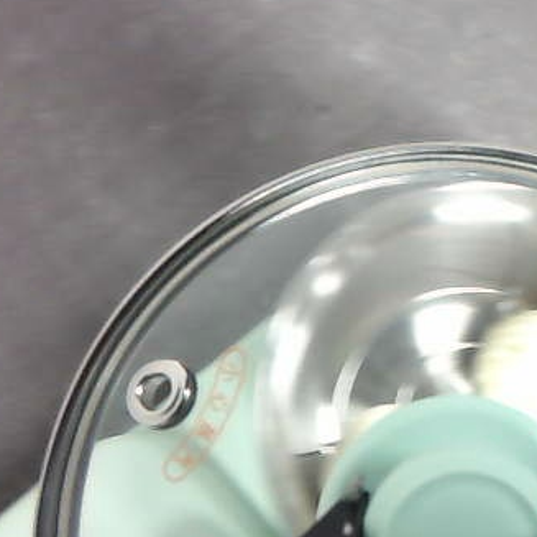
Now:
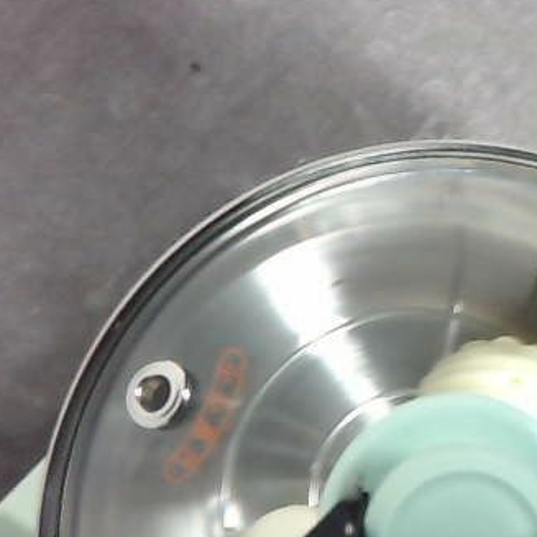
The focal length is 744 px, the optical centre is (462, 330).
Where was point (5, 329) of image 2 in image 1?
hidden
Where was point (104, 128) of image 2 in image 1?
[252, 146]
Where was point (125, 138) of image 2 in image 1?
[267, 155]
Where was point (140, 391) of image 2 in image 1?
moved
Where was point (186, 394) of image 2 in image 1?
moved
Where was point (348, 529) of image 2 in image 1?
on the gripper
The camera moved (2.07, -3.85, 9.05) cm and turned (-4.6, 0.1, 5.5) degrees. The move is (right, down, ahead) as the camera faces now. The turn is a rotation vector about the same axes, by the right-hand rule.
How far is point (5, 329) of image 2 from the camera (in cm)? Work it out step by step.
Same point in image 1: hidden, so can't triangulate
Depth ≈ 29.1 cm
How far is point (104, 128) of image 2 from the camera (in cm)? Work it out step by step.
Same point in image 1: (252, 146)
Lens distortion: small
Corrected for the turn = (252, 146) rotated by (4.6, -0.1, -5.5) degrees = (226, 103)
Shift in x = 226 − 104 = 122 px
Pixels from centre = 226 − 462 = -236 px
Depth = (focal length × move right − pixels from centre × move ahead) ÷ shift = (744 × 2.07 − (-236) × 9.05) ÷ 122 = (1540.08 − (-2135.8)) ÷ 122 = 3675.88 ÷ 122 = 30.1 cm
